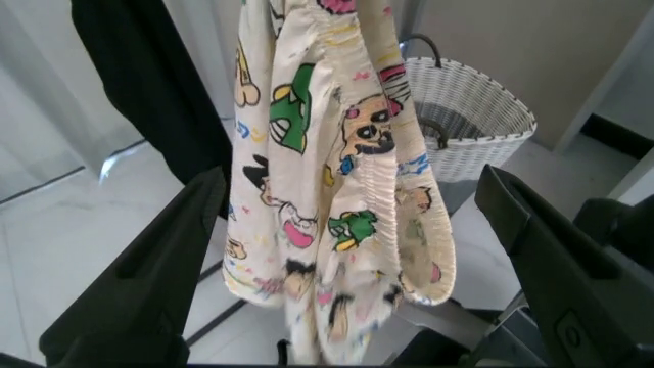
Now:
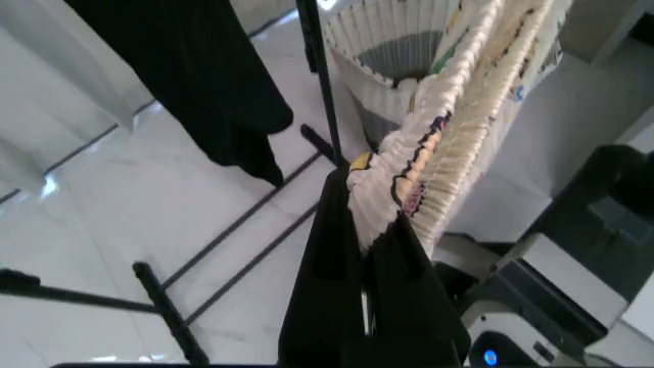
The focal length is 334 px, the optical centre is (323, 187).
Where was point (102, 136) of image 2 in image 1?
[62, 177]
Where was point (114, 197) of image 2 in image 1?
[58, 243]
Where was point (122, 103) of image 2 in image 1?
[94, 148]
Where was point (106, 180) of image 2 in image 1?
[54, 223]
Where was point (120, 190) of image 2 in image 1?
[66, 236]
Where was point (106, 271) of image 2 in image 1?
[21, 331]
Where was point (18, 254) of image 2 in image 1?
out of view
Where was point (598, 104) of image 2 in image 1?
[564, 186]
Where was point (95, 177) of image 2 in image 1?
[41, 219]
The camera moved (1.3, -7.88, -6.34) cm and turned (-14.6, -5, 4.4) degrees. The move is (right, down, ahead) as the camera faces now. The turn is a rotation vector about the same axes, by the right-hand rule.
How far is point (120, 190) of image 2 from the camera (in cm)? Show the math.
Match in image 1: (66, 236)
Lens distortion: small
Without the rotation = (66, 236) rotated by (14.6, 5, -4.4) degrees = (113, 167)
Disparity in y = 167 − 190 = -23 px
Pixels from centre = 167 − 187 = -20 px
Depth = (focal length × move down − pixels from centre × move ahead) ÷ disparity = (334 × (-7.88) − (-20) × (-6.34)) ÷ (-23) = (-2631.92 − 126.8) ÷ (-23) = -2758.72 ÷ (-23) = 119.9 cm
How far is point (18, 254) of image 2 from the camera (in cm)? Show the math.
Match in image 1: out of view, so can't triangulate
Estimated depth ≈ 115.8 cm
